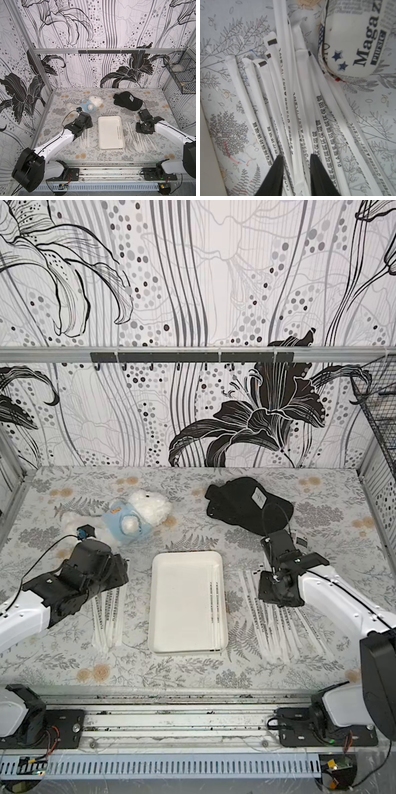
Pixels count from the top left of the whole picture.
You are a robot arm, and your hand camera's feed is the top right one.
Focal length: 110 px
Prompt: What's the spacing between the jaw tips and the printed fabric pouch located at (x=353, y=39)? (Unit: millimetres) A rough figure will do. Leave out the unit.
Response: 107

